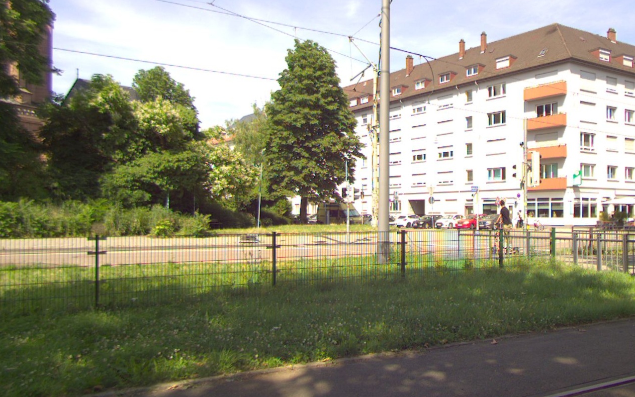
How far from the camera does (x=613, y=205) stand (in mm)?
51685

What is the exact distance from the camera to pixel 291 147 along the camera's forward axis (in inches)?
1683

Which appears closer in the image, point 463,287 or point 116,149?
point 463,287

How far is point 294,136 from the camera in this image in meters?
41.8

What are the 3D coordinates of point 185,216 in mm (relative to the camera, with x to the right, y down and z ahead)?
(-7531, 1014, 29717)

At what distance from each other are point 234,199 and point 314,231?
13.2m

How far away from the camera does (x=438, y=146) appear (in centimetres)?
5639

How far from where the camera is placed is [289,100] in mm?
43448

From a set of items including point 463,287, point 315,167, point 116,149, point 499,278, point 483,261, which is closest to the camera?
point 463,287

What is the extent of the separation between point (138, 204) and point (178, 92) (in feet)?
136

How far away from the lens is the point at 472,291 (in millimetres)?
7702

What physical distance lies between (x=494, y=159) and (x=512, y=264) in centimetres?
4210

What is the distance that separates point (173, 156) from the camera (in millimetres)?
31272

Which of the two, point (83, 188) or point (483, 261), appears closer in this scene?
point (483, 261)

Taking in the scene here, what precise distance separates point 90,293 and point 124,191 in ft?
83.7

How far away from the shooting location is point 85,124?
36.6m

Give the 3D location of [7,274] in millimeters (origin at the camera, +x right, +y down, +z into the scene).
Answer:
(-7006, 1681, 12176)

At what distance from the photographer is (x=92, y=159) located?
36701mm

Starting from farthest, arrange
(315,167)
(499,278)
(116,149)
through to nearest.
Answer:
(315,167)
(116,149)
(499,278)

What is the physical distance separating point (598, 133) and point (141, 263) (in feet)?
150

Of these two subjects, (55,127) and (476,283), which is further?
(55,127)

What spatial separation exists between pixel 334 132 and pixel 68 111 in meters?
19.6

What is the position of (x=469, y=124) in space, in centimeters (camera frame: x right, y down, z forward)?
(1690, -786, 5272)
